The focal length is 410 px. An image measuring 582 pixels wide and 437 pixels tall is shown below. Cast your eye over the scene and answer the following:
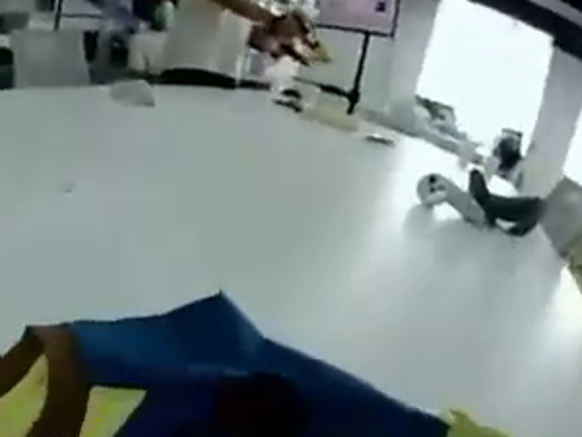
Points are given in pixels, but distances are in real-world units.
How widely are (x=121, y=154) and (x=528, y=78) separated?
5692mm

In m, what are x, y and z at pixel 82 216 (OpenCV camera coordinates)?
(-0.164, -0.004, 0.298)

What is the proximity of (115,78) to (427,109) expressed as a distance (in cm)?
269.6

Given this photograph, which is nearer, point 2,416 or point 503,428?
point 2,416

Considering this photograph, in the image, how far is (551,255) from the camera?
2.282 feet

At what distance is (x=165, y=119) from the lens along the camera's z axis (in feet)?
2.388

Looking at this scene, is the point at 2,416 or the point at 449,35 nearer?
the point at 2,416

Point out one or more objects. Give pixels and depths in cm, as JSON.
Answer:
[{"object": "garment", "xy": [150, 383], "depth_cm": 16.7}, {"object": "white table", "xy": [53, 228], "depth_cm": 27.0}, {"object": "person", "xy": [208, 14], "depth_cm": 131.7}]

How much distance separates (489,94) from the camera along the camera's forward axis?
4.826 metres

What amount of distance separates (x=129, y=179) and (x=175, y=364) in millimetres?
269

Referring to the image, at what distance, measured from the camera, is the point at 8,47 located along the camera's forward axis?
1650 millimetres

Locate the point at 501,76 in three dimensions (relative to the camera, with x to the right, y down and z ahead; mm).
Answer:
(2866, -1892, 4731)

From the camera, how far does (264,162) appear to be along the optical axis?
60.0cm

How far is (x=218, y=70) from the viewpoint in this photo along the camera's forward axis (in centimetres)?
143.7

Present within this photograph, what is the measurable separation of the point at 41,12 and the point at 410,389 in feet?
9.047

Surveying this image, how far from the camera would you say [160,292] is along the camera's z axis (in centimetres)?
24.0

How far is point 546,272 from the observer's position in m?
0.570

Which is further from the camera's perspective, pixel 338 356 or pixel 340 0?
pixel 340 0
